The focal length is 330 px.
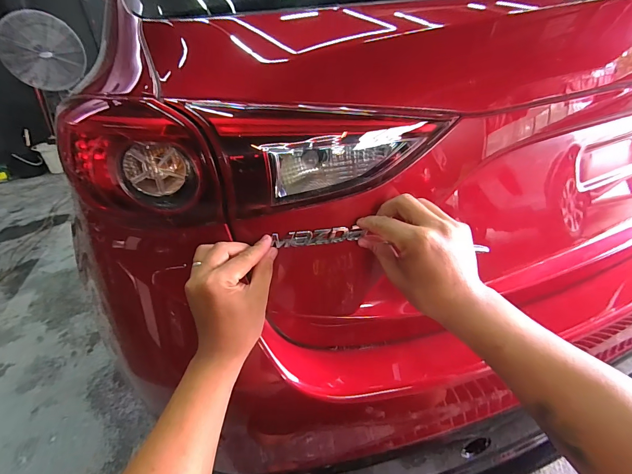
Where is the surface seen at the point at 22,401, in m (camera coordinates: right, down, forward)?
(-1.089, 0.611, 1.223)

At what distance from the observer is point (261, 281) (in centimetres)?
37.0

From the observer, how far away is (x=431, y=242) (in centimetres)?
30.8

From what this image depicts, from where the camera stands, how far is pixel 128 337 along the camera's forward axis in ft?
1.597

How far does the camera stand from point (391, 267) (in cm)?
35.2

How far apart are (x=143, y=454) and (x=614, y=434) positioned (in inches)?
14.53

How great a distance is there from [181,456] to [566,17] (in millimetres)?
980

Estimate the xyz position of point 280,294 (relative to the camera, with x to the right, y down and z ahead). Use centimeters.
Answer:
(-7.7, 12.6, 72.4)

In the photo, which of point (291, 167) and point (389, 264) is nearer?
point (389, 264)

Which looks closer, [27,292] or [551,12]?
[551,12]

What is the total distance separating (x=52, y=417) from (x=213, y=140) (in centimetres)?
134.2

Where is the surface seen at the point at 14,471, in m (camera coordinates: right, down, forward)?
(-0.910, 0.709, 0.997)

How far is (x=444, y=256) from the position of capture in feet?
1.023

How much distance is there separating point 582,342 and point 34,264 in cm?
285.8

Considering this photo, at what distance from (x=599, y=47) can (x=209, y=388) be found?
3.055 feet

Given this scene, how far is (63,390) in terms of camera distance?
1.254 m

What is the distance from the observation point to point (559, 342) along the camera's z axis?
0.288m

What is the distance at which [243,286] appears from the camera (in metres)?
0.353

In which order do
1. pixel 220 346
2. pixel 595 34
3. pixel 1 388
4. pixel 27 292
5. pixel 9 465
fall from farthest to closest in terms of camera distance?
pixel 27 292
pixel 1 388
pixel 9 465
pixel 595 34
pixel 220 346

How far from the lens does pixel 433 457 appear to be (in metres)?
0.808

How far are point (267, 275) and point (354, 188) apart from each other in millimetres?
143

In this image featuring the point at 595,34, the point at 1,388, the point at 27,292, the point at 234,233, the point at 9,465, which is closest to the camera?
the point at 234,233

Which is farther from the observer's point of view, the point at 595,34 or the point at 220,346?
the point at 595,34
